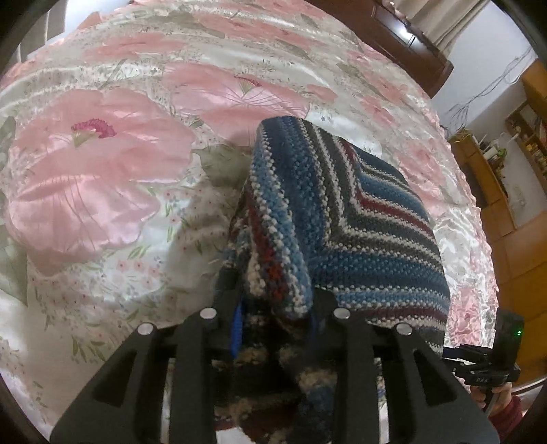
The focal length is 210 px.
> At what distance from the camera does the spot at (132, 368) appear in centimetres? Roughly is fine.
5 cm
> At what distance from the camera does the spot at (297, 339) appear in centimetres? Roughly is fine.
9 cm
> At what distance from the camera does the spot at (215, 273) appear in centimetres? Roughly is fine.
14 cm
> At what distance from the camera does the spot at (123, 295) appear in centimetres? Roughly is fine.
10 cm
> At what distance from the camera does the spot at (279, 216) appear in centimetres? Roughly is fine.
10 cm
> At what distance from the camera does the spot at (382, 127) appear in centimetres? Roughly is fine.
44 cm
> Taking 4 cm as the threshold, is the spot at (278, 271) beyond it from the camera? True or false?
True
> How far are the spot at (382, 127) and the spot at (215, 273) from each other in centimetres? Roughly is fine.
52 cm
